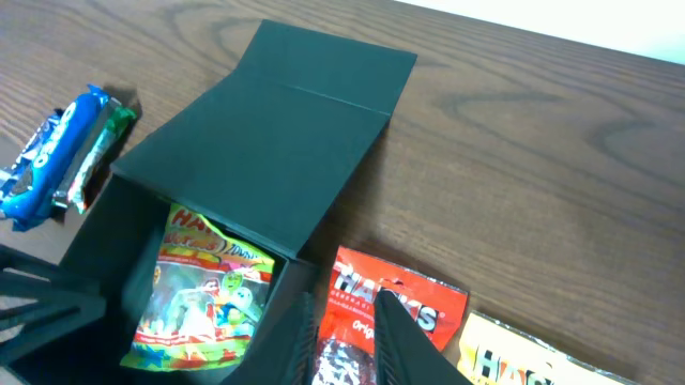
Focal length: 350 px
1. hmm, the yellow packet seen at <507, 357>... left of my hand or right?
right
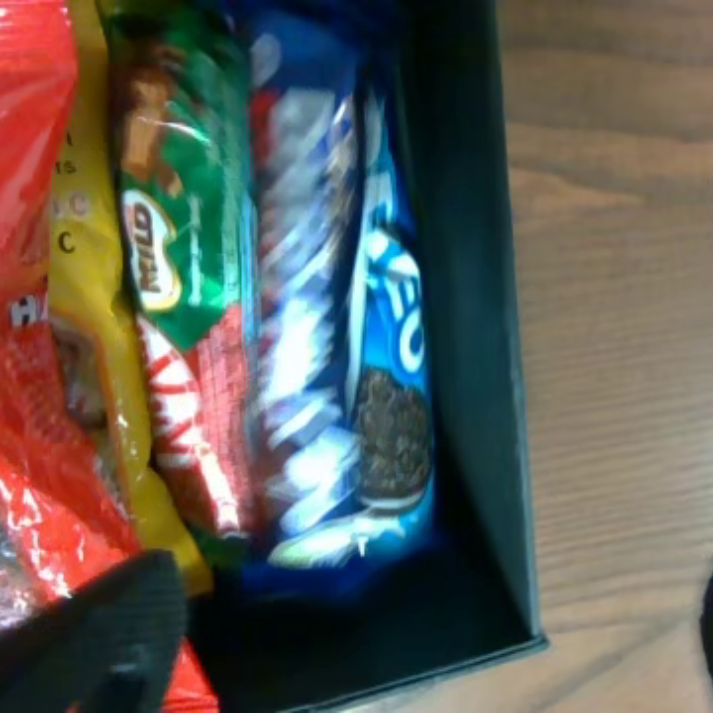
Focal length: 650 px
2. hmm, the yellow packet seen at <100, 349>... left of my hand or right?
left
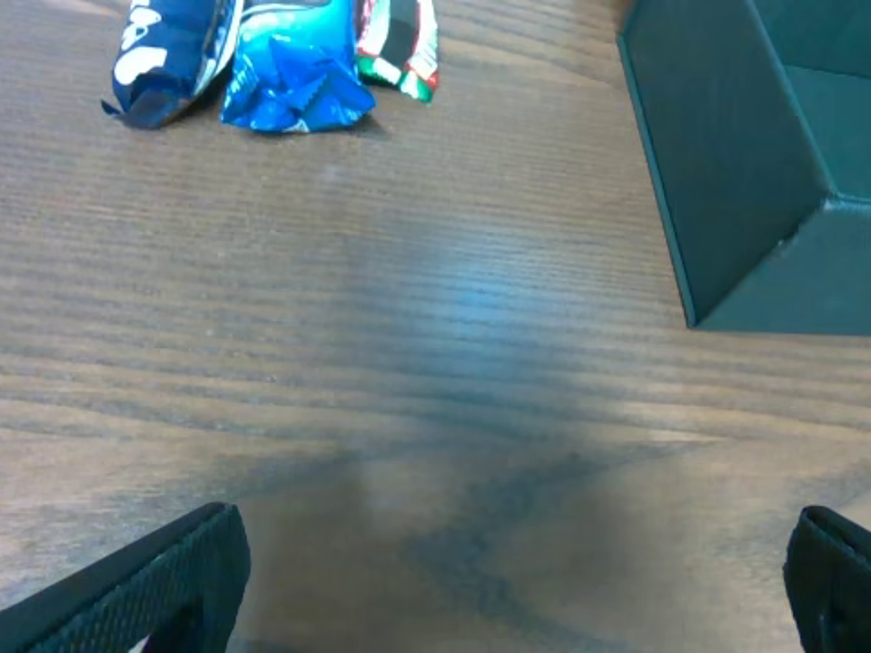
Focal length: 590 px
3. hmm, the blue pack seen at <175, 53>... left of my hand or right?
left
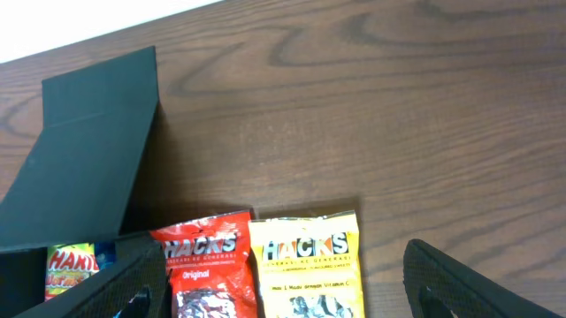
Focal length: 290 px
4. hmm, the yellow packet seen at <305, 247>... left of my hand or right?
right
